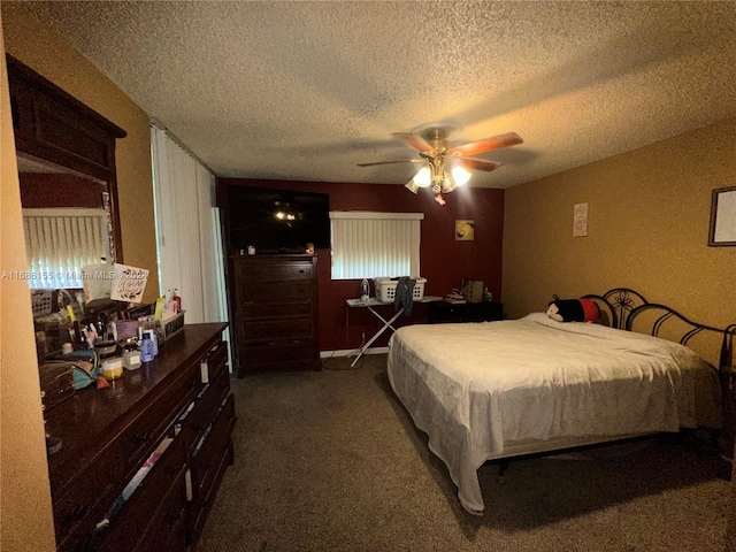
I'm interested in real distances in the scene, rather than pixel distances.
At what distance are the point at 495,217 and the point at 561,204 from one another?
108 centimetres

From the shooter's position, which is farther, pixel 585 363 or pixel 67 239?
pixel 585 363

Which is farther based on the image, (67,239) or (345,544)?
(345,544)

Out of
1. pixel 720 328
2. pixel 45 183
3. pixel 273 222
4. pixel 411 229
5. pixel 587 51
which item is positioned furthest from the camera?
pixel 411 229

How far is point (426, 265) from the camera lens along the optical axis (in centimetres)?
432

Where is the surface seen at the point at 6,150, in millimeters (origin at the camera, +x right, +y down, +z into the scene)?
(-639, -222, 512)

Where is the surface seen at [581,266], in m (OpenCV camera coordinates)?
(2.37, -0.11, 3.22)

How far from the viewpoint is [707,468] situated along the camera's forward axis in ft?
6.39

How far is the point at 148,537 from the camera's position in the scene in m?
1.01

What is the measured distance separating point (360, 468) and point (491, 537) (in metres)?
0.84

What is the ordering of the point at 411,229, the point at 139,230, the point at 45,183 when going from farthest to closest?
the point at 411,229, the point at 139,230, the point at 45,183

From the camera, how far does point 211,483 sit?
5.30 feet

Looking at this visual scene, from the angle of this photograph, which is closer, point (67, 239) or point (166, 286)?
point (67, 239)

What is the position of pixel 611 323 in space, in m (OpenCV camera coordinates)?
(2.45, 0.48, 2.92)

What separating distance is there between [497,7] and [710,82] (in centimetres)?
151

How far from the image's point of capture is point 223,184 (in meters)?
3.66

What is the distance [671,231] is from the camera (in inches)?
95.1

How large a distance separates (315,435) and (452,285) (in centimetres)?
293

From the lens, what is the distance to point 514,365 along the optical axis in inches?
73.0

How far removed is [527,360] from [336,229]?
2.81 m

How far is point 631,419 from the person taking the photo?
188 centimetres

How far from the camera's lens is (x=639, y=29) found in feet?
4.04

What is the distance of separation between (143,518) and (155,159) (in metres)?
2.05
